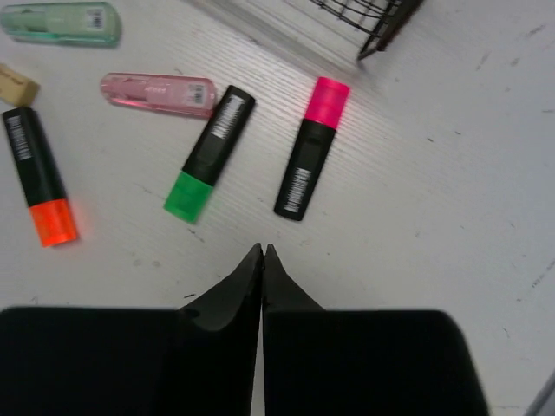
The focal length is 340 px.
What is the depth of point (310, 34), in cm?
25.2
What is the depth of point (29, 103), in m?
0.256
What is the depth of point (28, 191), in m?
0.252
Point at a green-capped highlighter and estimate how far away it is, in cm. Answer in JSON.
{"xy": [199, 175], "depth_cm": 24.8}
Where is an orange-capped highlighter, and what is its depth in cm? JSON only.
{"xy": [39, 177], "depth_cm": 25.1}
